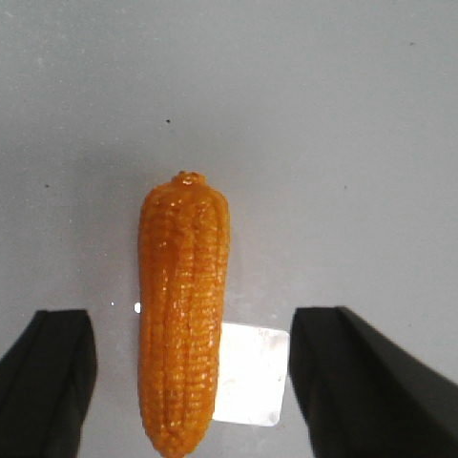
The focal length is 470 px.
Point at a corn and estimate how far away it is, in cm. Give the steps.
Location: (182, 242)
Edges: (141, 314), (221, 314)
Size in pixels = 221 − 141 = 80 px
True size ≈ 3.7 cm
Depth = focal length × true size / size in pixels = 470 × 3.7 / 80 = 21.7 cm
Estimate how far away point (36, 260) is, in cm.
24.7
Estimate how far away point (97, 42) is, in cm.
24.7
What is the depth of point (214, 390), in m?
0.217
